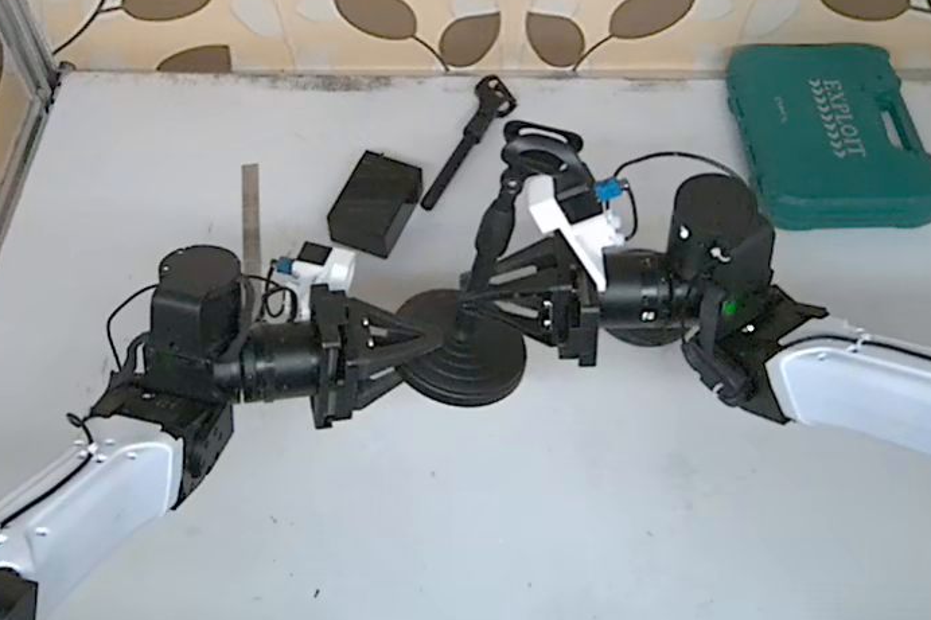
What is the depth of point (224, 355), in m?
0.690
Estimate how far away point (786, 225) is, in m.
1.073
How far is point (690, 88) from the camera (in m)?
1.227
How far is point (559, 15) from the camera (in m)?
1.199
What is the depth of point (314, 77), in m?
1.232
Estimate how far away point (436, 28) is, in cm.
121.0
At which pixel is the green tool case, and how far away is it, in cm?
(830, 127), 110.7 cm
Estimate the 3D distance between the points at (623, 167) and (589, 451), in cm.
35.5
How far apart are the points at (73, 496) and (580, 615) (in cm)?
47.3
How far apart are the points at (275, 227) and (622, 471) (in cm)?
44.4
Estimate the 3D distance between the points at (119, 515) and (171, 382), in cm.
12.9
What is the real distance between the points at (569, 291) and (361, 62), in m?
0.607
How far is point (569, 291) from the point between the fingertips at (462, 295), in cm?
8.7
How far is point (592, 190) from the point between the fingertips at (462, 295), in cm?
14.0
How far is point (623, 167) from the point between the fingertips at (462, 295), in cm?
16.4
